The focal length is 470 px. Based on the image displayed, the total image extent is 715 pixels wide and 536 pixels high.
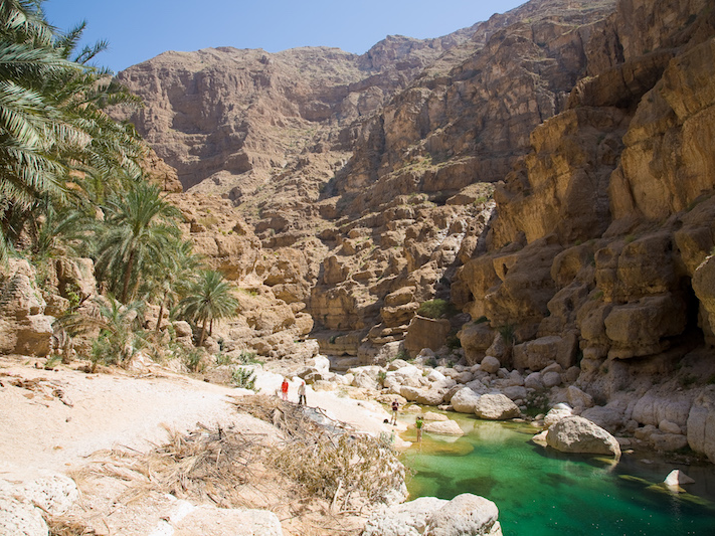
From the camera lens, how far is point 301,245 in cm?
6387

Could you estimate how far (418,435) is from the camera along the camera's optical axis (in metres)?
15.3

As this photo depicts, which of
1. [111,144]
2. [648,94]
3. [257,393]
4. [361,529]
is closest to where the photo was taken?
[361,529]

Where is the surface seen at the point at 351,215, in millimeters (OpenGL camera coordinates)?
(-963, 8103, -72558)

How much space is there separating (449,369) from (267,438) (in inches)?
850

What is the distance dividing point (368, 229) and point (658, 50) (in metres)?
39.3

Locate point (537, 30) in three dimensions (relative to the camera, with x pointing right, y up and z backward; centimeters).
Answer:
(2926, 3862, -7669)

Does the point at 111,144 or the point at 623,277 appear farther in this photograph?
the point at 623,277

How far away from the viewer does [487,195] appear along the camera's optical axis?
56.9m

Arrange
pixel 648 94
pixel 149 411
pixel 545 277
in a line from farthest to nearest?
pixel 545 277, pixel 648 94, pixel 149 411

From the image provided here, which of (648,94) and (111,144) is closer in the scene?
(111,144)

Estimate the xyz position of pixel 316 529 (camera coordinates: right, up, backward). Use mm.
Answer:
(-634, -4004, -7149)

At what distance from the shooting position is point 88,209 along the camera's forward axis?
18.1 metres

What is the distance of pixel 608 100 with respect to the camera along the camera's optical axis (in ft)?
106

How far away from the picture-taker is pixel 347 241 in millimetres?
60892

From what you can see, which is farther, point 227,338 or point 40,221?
point 227,338

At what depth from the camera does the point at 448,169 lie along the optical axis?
2519 inches

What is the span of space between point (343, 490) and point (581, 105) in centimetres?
3357

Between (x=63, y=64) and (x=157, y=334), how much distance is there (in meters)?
14.3

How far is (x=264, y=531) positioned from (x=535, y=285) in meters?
27.5

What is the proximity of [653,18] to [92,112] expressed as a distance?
148ft

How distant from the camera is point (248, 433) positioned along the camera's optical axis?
997 centimetres

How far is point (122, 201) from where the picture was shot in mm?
20683
